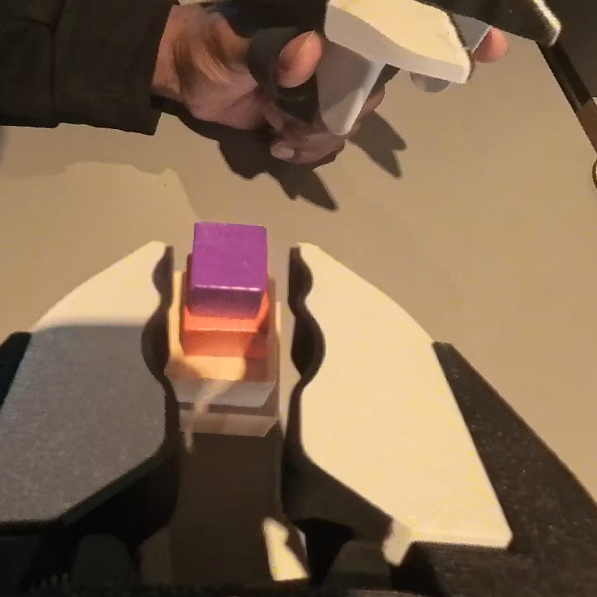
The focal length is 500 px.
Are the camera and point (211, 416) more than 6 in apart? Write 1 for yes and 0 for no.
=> 1
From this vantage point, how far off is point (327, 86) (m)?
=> 0.218 m.
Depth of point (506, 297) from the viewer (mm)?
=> Depth: 306 mm.
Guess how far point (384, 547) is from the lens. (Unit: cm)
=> That's 6.6 cm.
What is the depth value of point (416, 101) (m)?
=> It's 0.359 m away.
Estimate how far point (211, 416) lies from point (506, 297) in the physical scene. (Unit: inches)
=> About 7.5 in apart.
